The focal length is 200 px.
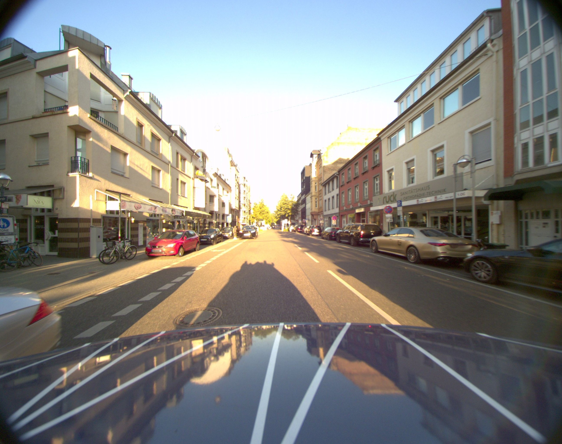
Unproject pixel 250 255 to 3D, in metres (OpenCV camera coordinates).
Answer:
(-1.74, 1.70, 10.68)

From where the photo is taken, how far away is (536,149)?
27.3 ft

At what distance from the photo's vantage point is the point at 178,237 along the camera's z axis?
36.3ft

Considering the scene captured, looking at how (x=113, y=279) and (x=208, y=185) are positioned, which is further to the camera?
(x=208, y=185)

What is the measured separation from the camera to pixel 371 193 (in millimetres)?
20550

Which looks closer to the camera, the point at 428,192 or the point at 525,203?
the point at 525,203

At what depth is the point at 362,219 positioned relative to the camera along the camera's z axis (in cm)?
2399

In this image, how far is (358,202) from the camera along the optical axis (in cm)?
2366

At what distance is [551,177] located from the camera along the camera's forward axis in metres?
6.95

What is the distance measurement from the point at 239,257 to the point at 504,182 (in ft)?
41.4

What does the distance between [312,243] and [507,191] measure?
473 inches

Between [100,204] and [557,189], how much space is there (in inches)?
771

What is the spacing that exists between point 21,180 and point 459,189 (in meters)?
22.7

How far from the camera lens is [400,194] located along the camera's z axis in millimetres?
13934

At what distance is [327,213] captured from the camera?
37.3 meters

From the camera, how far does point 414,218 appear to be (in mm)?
18018

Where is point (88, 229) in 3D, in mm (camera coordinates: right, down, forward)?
(-10169, 280, 10382)

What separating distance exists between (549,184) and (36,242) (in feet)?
78.0

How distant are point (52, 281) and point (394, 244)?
13131 mm

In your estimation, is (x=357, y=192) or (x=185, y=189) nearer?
(x=185, y=189)

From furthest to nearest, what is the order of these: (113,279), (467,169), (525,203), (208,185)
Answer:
(208,185) > (467,169) > (525,203) > (113,279)

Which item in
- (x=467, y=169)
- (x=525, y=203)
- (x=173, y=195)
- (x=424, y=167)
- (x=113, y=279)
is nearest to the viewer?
(x=113, y=279)

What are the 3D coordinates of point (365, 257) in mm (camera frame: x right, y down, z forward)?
(4266, 1696, 10122)
